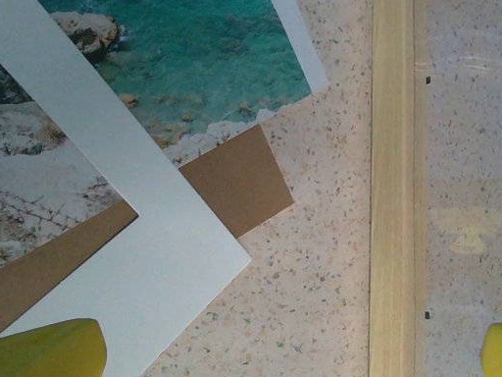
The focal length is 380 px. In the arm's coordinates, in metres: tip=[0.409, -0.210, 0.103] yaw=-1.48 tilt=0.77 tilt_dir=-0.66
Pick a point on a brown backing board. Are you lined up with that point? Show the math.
Brown backing board: at (238, 188)
Going straight down, the gripper lands at: (181, 289)
Offset right in the image: about 0.026 m
Offset up in the image: about 0.046 m
Image right, in the arm's axes = (cos(yaw), sin(yaw)) = (cos(-1.48), sin(-1.48)) = (0.091, -0.996)
Image up, in the arm's axes = (-sin(yaw), cos(yaw)) = (0.996, 0.091)
Move = offset right * image right + offset up * image up = 0.026 * (0.091, -0.996) + 0.046 * (0.996, 0.091) = (0.048, -0.022) m
Target = tip + move = (0.409, -0.210) + (0.048, -0.022) = (0.457, -0.232) m
Distance to move = sqrt(0.048^2 + (-0.022)^2) = 0.053 m
Lined up (within 0.02 m)? 0.053 >= 0.02, so no
